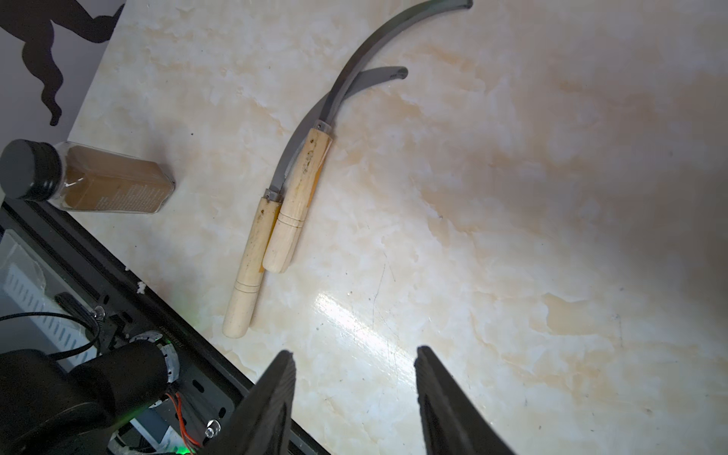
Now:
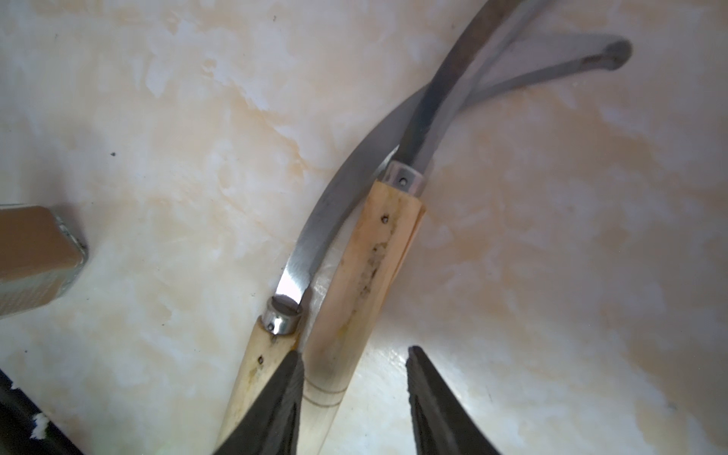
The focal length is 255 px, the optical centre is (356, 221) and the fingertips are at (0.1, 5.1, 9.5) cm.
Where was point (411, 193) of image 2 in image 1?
[323, 131]
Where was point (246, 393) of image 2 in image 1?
[256, 227]
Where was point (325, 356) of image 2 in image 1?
[289, 201]
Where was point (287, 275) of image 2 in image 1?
[275, 178]
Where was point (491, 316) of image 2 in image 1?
[366, 188]
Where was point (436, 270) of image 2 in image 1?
[341, 169]
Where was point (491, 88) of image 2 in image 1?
[356, 88]
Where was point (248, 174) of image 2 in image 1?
[257, 136]
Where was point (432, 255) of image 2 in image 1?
[339, 163]
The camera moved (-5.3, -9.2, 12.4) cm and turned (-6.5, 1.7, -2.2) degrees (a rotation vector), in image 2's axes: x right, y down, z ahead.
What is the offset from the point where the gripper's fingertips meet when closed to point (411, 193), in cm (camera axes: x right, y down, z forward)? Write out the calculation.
Same point in image 1: (323, 131)
Lens distortion: small, but non-square pixels can throw off triangulation
Depth: about 9.4 cm
Right of the camera = (x - centre x) * depth / focal length = (411 - 356) * 9.4 / 255 = 2.0 cm
Down from the camera = (y - centre y) * depth / focal length = (193 - 221) * 9.4 / 255 = -1.0 cm
Offset = (right, down, depth) - fingertips = (2.0, -1.0, 9.4) - (0.1, 5.1, 9.5) = (1.9, -6.1, -0.1) cm
If I closed now, would that point be between the fingertips? no
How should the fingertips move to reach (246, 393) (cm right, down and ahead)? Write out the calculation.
Same point in image 1: (256, 227)
Lens distortion: small
Corrected for the turn = (256, 227) rotated by (6.5, -1.7, 2.2) degrees = (247, 194)
Parallax in y = 194 - 393 = -199 px
Pixels from centre = 194 - 221 = -27 px
Depth = (focal length * move down - pixels from centre * move ahead) / parallax = (255 * (-9.2) - (-27) * 12.4) / (-199) = (-2346 - (-334.8)) / (-199) = -2011.2 / (-199) = 10.1 cm
Right of the camera: about -4.4 cm
Down from the camera: about 6.3 cm
Offset = (right, down, depth) - fingertips = (-4.4, 6.3, 10.1) - (0.1, 5.1, 9.5) = (-4.5, 1.2, 0.6) cm
If I closed now, would that point be between the fingertips? maybe
